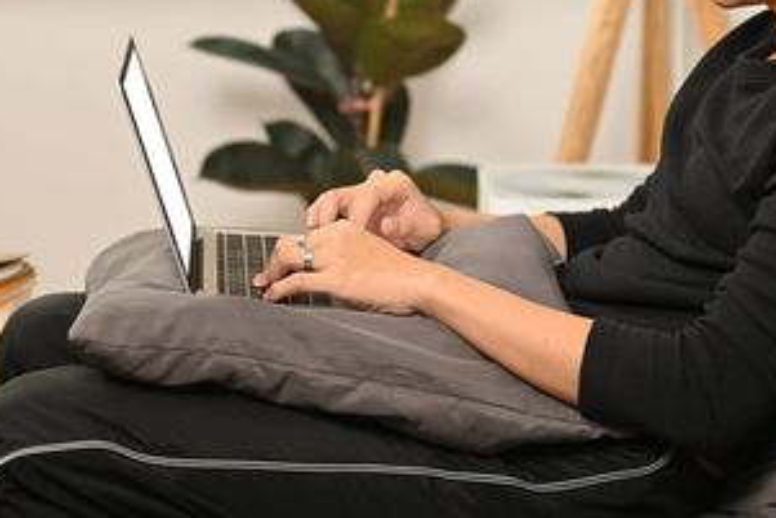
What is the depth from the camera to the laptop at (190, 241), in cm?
252.9
